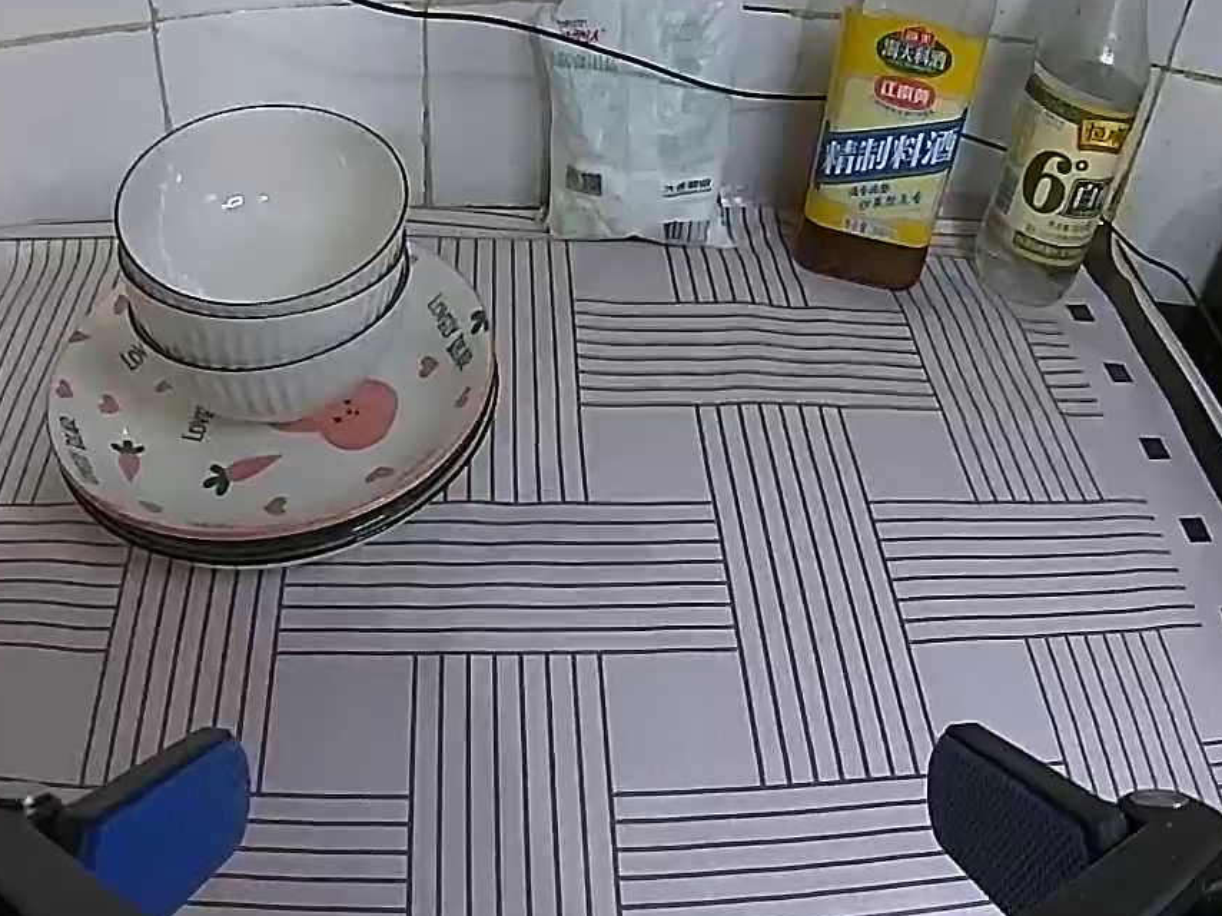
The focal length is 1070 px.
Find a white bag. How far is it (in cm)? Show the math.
Pixel: (644, 115)
Edges: (548, 114), (731, 105)
Span in the image = √((731 − 548)² + (114 − 105)²) = 183 px
Real span ≈ 9.7 cm
Distance from the camera = focal length × real span / span in the image = 1070 × 9.7 / 183 = 56.7 cm
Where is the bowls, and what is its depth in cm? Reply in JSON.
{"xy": [265, 265], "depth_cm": 39.9}
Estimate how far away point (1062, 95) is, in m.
0.496
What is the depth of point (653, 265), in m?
0.580
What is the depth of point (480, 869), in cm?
35.6
